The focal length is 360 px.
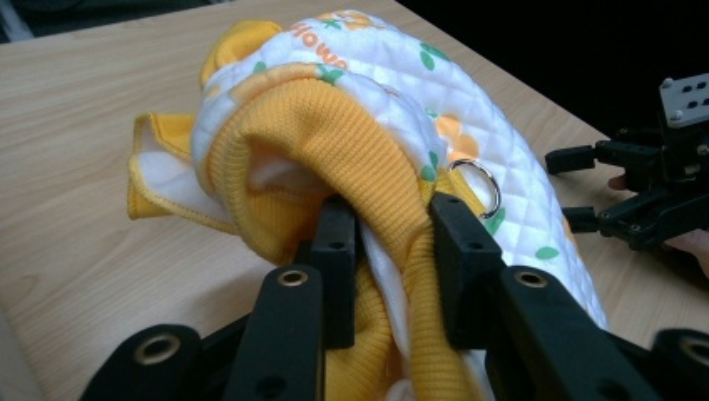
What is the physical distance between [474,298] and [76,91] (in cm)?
35.6

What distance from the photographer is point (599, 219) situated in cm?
27.5

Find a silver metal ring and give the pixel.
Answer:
[477,184]

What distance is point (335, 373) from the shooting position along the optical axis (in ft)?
0.271

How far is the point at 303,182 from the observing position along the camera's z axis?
10.0 cm

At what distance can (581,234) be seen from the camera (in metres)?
0.319

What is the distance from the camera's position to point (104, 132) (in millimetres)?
278

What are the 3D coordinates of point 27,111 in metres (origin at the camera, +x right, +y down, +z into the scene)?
(-0.250, -0.069, 0.275)

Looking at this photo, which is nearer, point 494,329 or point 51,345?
point 494,329

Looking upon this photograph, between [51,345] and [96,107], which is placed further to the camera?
[96,107]

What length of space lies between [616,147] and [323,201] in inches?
12.91

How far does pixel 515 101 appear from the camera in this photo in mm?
431

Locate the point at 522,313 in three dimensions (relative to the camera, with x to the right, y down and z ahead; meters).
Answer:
(0.028, 0.019, 0.061)

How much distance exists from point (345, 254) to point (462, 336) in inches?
1.18

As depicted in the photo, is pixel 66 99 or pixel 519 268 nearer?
pixel 519 268

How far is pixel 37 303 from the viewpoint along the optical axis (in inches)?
7.82

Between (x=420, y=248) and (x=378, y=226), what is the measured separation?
0.011 m

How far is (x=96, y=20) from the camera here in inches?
52.89
